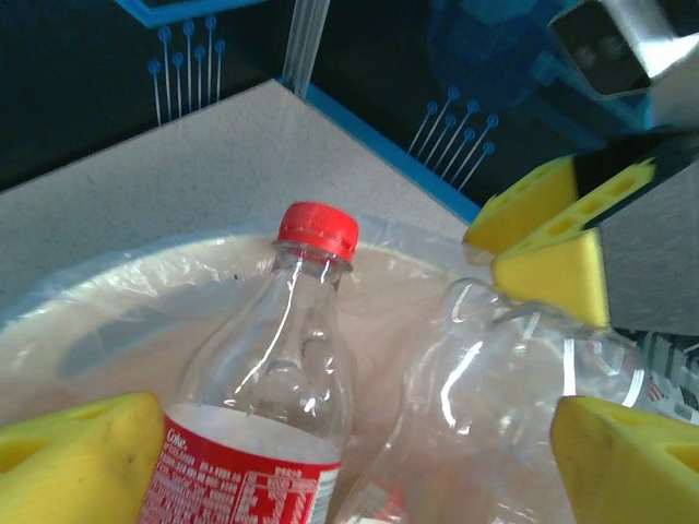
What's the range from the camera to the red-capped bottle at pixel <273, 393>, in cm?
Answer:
13.0cm
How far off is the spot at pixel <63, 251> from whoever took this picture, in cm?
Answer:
45.4cm
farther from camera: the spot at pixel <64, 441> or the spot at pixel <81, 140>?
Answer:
the spot at pixel <81, 140>
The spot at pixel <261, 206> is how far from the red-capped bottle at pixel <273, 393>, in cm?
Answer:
46.7cm
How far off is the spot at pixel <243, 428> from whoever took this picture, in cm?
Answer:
12.0cm
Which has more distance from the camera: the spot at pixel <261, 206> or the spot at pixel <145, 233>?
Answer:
the spot at pixel <261, 206>
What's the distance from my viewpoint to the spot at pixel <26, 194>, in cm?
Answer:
47.9cm
